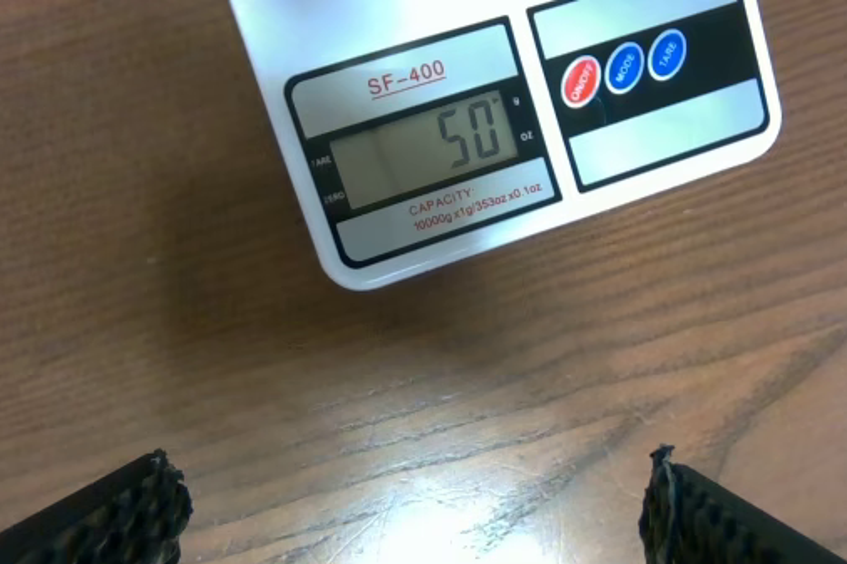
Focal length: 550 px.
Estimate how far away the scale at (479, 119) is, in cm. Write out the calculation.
Physical size ≈ 15.0 cm
Edge pixels: (280, 144), (770, 144)
Size in the image = 770 - 280 = 490 px
Depth = focal length × physical size / size in the image = 550 × 15.0 / 490 = 16.8 cm
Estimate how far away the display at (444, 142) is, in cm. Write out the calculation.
Physical size ≈ 5.0 cm
Edge pixels: (340, 176), (507, 122)
Size in the image = √((507 - 340)² + (176 - 122)²) = 176 px
Depth = focal length × physical size / size in the image = 550 × 5.0 / 176 = 15.6 cm
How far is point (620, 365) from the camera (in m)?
0.176
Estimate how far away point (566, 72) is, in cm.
15.7
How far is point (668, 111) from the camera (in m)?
0.163
